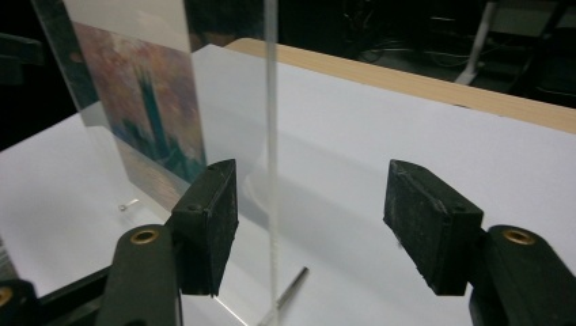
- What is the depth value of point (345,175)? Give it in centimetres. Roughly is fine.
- around 35 centimetres
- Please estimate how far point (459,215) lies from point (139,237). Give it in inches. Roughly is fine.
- around 3 inches
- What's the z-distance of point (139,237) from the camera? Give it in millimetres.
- around 68 millimetres
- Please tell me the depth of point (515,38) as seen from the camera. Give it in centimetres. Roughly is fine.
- around 159 centimetres
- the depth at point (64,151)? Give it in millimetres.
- around 457 millimetres
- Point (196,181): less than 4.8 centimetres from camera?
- no
